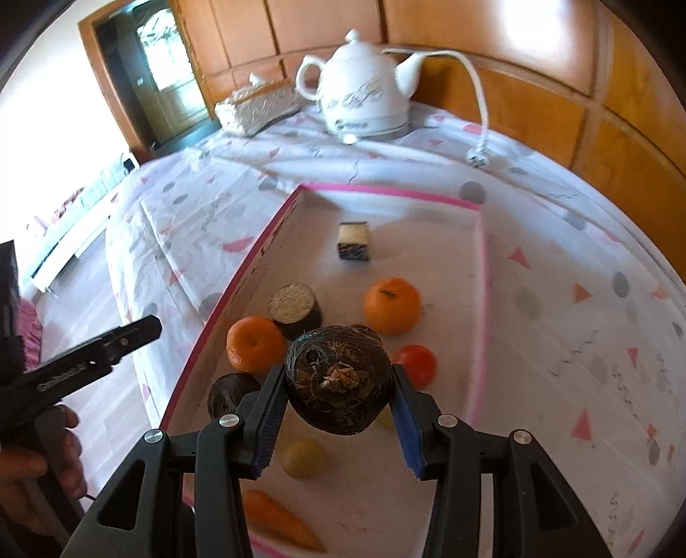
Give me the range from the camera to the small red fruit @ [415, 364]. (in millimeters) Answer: Somewhere near 147 mm.
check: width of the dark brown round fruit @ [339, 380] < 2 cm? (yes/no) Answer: No.
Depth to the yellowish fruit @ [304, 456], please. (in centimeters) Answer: 12.9 cm.
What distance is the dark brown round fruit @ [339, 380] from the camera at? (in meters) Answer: The depth is 0.095 m.
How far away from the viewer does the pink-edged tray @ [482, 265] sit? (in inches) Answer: Roughly 7.0 in.
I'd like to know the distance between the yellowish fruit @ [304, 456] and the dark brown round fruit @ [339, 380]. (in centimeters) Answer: Estimated: 7.0 cm.
